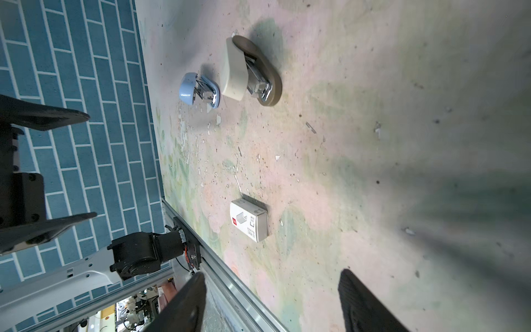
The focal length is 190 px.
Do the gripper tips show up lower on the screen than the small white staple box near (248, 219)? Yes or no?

Yes.

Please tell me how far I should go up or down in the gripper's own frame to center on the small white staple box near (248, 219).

Shift 2.0 in down.

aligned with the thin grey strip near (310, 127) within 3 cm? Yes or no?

No

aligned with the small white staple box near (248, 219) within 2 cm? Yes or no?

No

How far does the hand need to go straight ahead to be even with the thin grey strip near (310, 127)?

The thin grey strip near (310, 127): 3.3 in.

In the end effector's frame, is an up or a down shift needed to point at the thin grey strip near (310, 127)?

Move up.

